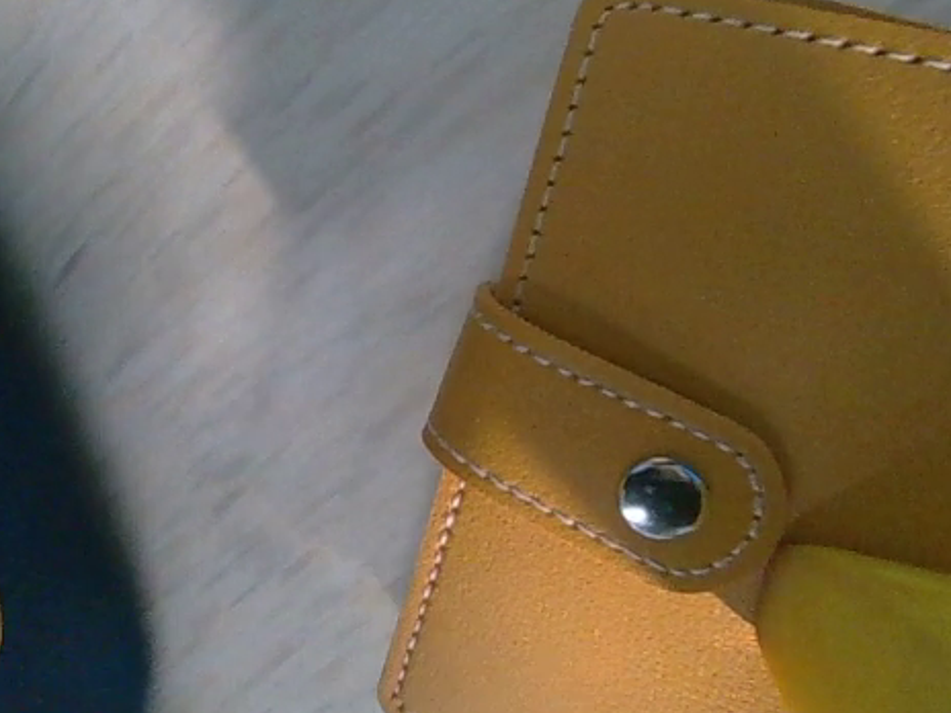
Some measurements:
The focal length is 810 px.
So if I just push forward from here, do I pass within 0.027 metres of the bag at <740, 347>?
1. No
2. Yes
1. No
How much more forward travel do the fingers need to be level with the bag at <740, 347>?
0.009 metres
